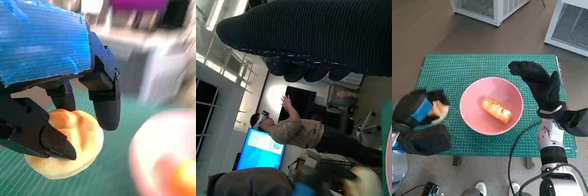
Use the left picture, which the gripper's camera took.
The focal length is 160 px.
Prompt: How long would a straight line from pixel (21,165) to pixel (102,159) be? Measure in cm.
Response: I'd say 13 cm.

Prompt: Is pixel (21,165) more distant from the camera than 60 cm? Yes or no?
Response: no

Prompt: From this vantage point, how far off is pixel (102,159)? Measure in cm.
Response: 28 cm.

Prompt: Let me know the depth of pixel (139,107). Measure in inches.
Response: It's roughly 18 in from the lens.

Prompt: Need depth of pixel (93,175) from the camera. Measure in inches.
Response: Roughly 10 in from the viewpoint.

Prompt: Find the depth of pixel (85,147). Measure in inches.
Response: It's about 5 in away.

